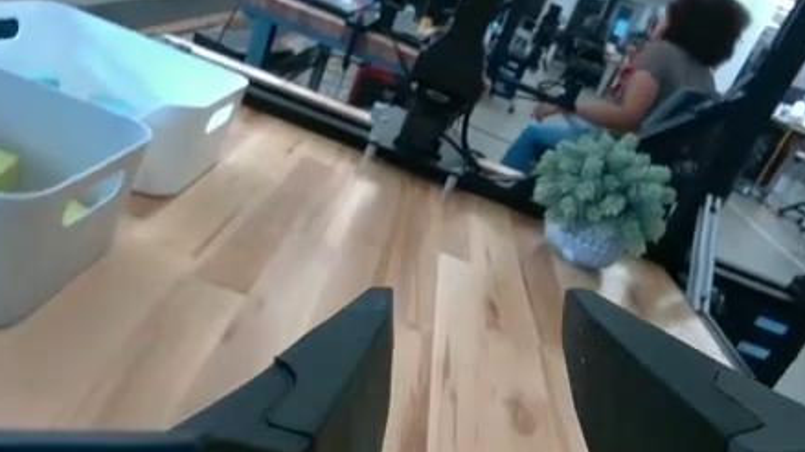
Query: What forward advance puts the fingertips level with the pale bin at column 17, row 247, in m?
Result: 0.16
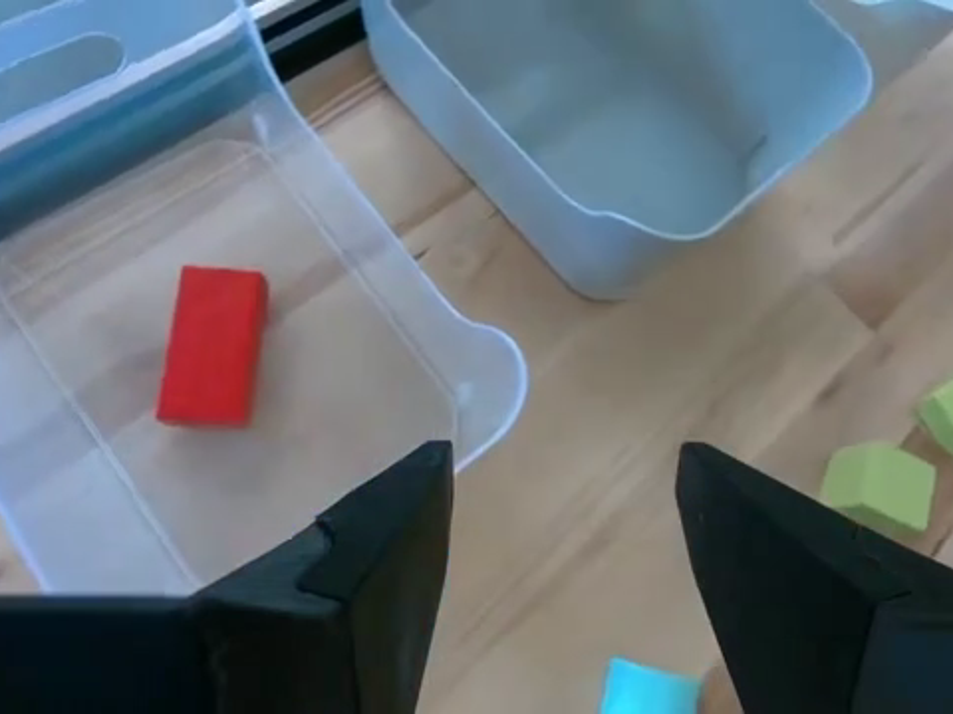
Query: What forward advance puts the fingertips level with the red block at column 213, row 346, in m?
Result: 0.14
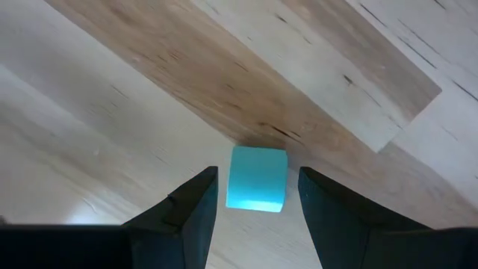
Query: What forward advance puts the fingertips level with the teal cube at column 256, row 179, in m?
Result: 0.01
